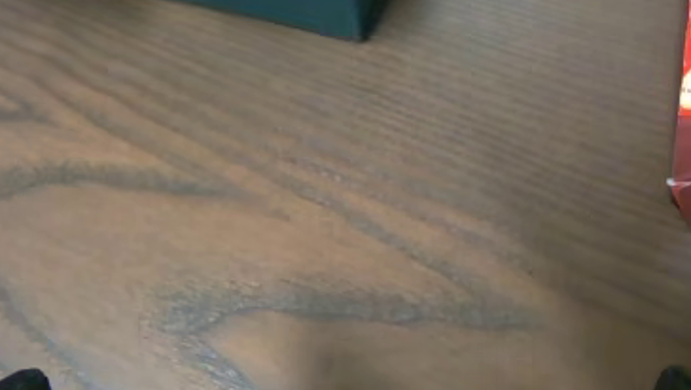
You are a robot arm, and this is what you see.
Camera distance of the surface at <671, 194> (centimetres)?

21.3 centimetres.

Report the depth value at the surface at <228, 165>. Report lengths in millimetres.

225 millimetres.

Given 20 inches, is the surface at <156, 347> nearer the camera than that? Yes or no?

Yes.

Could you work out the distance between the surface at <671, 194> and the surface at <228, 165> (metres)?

0.157 metres.

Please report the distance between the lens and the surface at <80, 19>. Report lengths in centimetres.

26.4 centimetres.

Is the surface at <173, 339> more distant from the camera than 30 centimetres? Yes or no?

No.

